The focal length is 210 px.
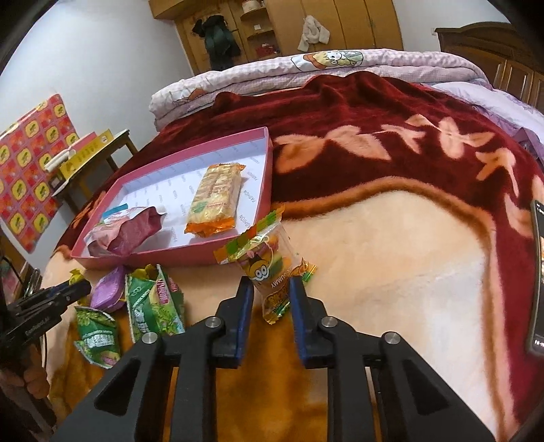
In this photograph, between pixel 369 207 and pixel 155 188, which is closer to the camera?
pixel 369 207

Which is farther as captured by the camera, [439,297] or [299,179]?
[299,179]

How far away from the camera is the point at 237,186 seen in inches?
8.06

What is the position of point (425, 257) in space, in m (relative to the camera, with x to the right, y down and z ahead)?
(0.108, 0.020, 0.119)

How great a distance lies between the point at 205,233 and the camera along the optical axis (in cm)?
17.2

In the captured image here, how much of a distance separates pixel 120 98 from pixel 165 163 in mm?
2006

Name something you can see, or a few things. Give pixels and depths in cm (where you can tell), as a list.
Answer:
- clear gummy packet (269,269)
- cracker pack (216,197): 18.0 cm
- phone (537,279)

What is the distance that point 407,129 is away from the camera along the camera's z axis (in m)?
0.242

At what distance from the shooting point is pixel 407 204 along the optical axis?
0.508ft

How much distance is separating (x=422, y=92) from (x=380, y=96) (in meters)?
0.174

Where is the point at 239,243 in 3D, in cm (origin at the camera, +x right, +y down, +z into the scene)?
(-1.8, 0.8, 11.1)

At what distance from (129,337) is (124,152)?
192.0 cm

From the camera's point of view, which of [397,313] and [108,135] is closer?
[397,313]

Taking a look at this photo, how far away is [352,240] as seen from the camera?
146mm

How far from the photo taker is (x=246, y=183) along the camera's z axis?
0.727 ft

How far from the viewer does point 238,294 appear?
0.098 meters

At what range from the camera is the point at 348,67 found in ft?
2.291

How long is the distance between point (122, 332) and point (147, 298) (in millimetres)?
75
